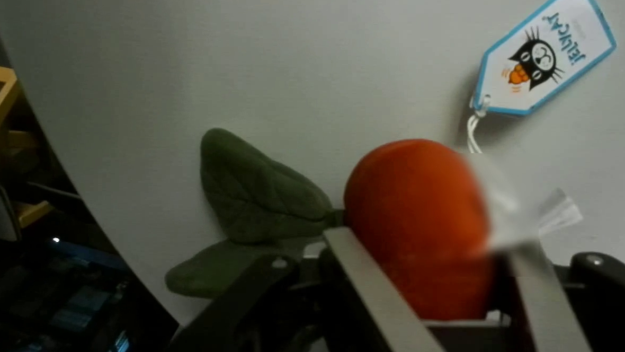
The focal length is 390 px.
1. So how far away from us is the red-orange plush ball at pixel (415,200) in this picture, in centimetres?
12.2 centimetres
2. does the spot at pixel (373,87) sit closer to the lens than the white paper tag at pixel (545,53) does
No
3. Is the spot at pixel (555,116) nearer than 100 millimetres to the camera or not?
No
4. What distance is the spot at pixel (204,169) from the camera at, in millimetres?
227 millimetres
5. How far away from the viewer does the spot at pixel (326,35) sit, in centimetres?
17.1 centimetres
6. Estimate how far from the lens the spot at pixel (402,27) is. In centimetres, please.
16.2 centimetres
